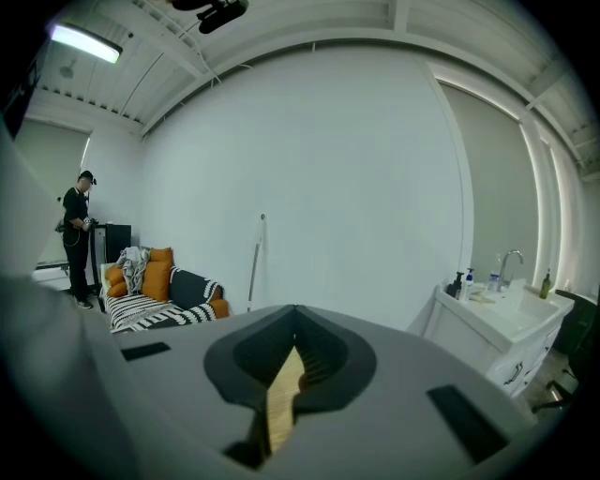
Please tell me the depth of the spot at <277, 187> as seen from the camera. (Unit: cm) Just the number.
76.3

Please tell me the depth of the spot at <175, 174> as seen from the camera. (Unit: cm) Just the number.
104.7

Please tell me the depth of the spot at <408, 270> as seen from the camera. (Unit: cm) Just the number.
59.6

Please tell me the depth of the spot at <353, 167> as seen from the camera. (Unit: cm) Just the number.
65.0

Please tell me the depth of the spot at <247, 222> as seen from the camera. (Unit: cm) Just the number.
82.4

